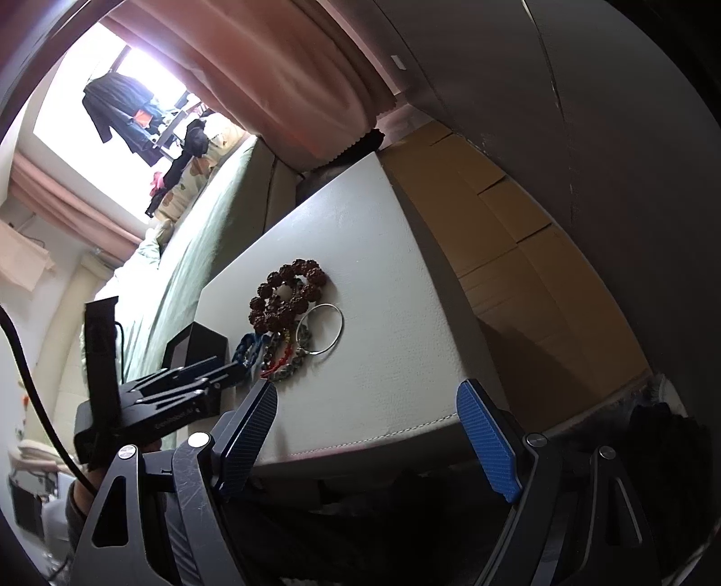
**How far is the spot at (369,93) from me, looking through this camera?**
117.6 cm

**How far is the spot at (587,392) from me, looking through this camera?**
40.7 cm

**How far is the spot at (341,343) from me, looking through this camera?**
23.2 cm

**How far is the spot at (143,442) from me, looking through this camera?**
12.6 cm

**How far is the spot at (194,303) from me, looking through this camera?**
52.8 cm

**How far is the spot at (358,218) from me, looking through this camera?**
29.8 cm

